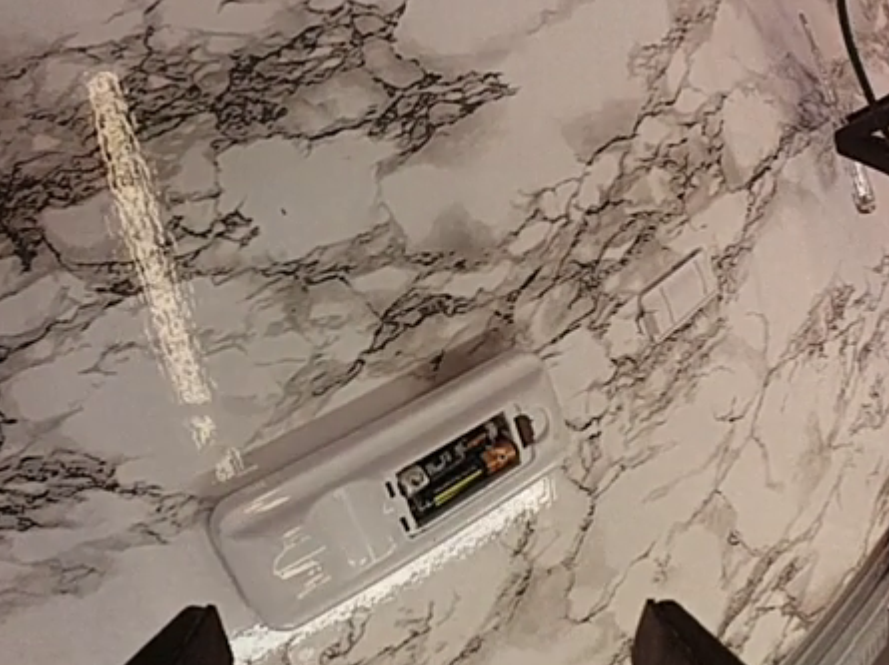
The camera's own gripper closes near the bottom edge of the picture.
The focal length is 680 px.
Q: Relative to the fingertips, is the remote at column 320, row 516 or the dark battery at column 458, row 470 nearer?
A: The remote.
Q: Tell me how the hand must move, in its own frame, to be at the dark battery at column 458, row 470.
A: Right 1.0 cm; down 5.9 cm; forward 11.7 cm.
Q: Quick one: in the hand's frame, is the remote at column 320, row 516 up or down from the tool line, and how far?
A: Down 5.6 cm.
